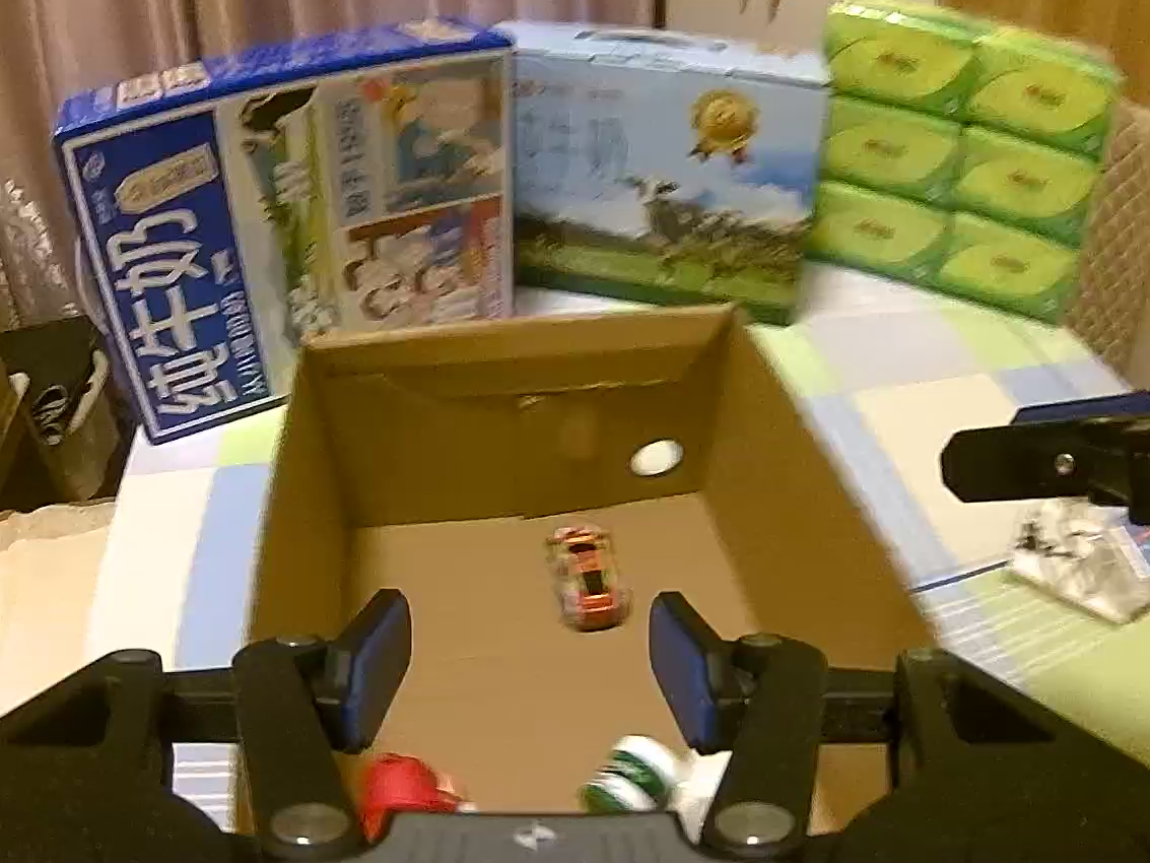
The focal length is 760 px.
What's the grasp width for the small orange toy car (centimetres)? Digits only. 3
